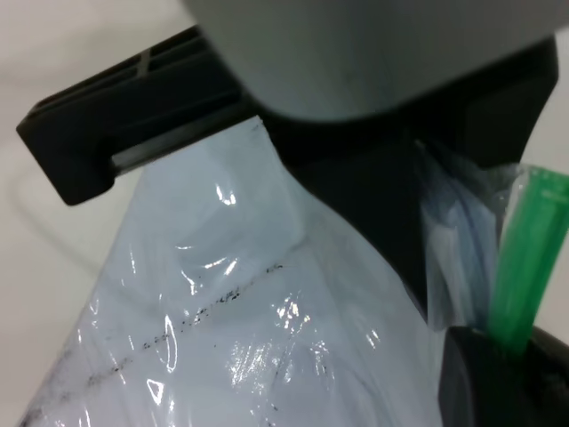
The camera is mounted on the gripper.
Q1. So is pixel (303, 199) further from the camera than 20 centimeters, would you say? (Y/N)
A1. Y.

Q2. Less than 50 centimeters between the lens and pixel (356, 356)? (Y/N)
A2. Y.

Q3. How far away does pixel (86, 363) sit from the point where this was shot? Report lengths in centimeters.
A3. About 27.9 centimeters from the camera.

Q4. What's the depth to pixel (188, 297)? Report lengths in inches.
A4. Roughly 11.4 inches.

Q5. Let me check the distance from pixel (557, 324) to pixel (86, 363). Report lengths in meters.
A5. About 0.245 meters, straight-line.

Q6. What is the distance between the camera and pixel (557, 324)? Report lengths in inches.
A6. Roughly 11.3 inches.

